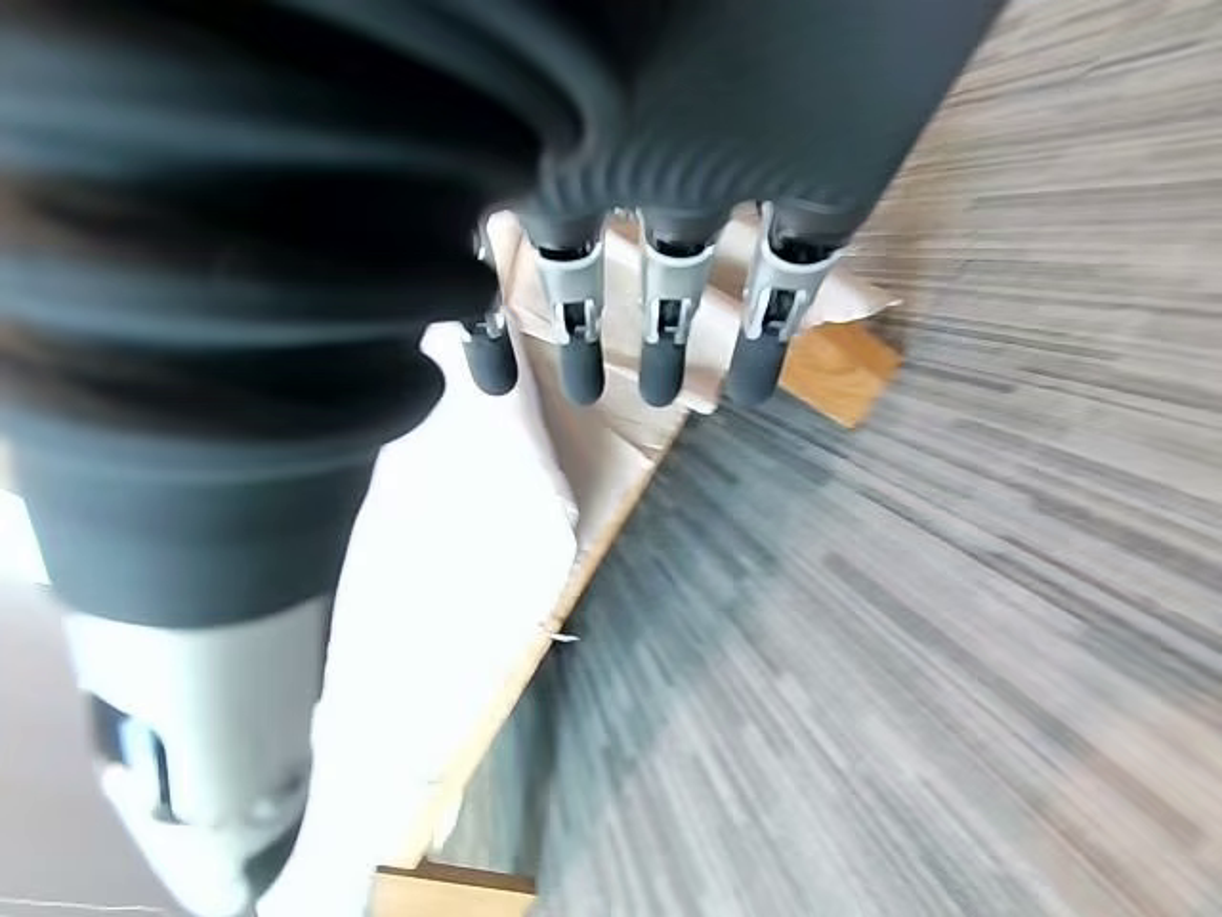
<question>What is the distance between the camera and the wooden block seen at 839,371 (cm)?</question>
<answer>75.4</answer>
